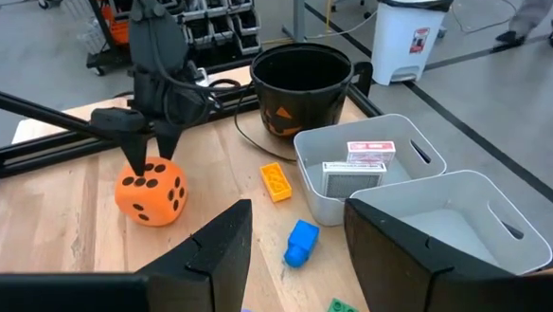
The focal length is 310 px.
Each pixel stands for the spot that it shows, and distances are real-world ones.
[INFO] Euclidean the spot at pixel (520,44)–the spot at pixel (422,213): 292 cm
[INFO] the spot at pixel (520,44) camera distance: 255 cm
[INFO] the spot at pixel (549,99) or the spot at pixel (395,231) farther away: the spot at pixel (549,99)
[INFO] nearer to lens (the spot at pixel (212,192) / the spot at pixel (8,121)): the spot at pixel (212,192)
